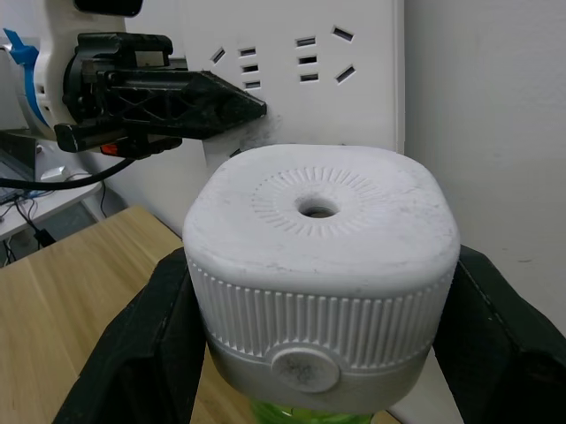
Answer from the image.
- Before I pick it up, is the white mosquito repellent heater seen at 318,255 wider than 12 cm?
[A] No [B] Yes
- A
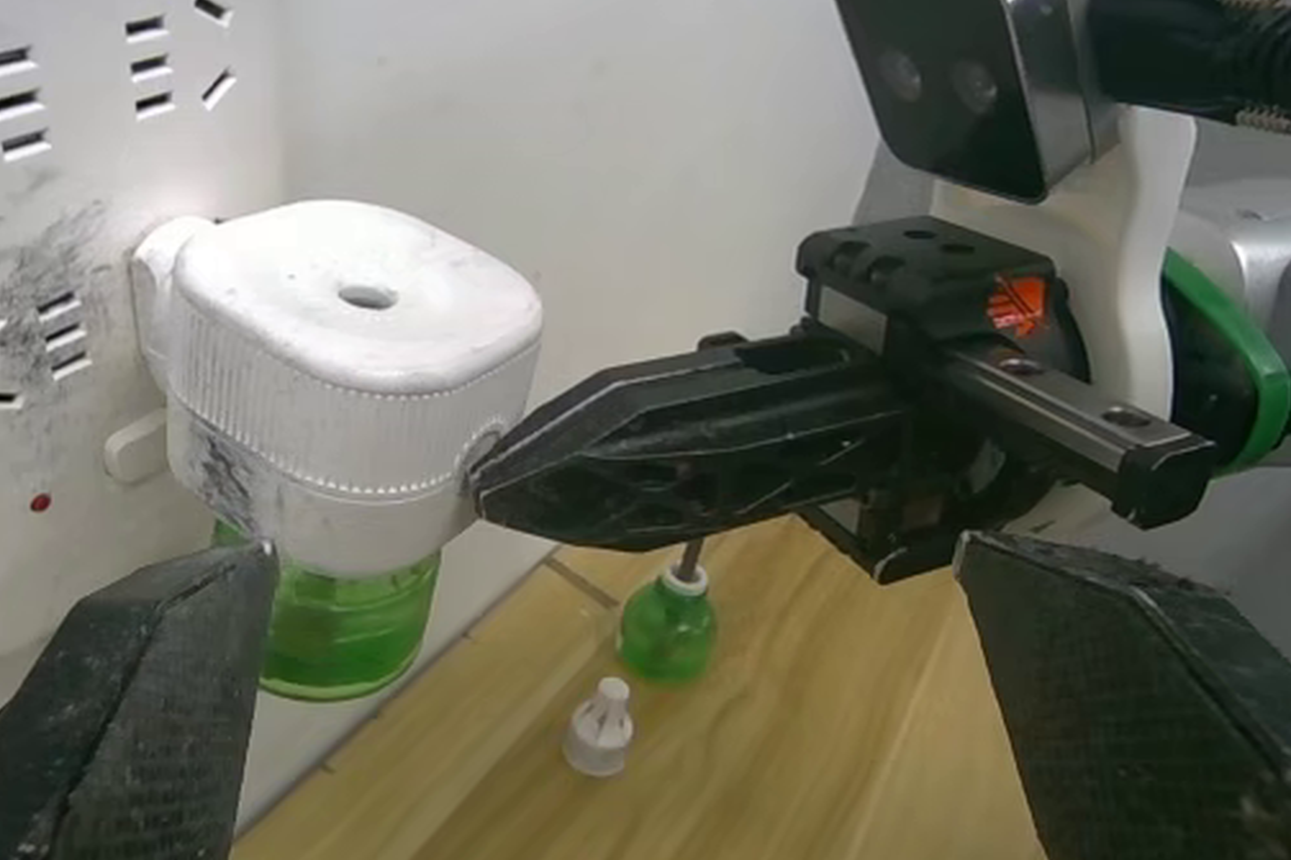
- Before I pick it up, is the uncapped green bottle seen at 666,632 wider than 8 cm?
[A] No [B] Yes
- A
